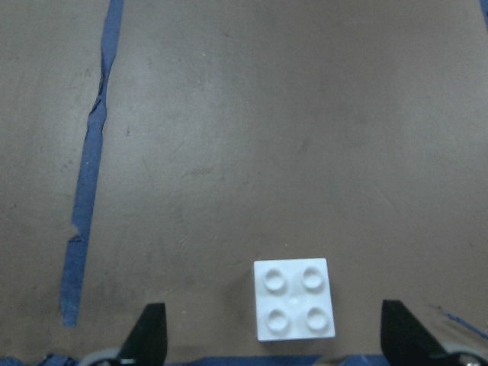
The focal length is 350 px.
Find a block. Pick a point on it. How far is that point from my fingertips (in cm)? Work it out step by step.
Where the fingertips would meet: pixel (272, 313), depth ≈ 16.0 cm
Block: pixel (293, 304), depth ≈ 14.7 cm
Forward = object depth - fingertip depth = 14.7 - 16.0 = -1.3 cm
Right of the fingertips ≈ 0.8 cm
Down from the fingertips ≈ -0.8 cm
Straight-line distance = √(forward² + right² + down²) = √((-1.3)² + 0.8² + (-0.8)²) = 1.7 cm
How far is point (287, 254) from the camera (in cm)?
17.4
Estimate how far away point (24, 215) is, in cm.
17.7
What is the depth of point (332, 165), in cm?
19.0
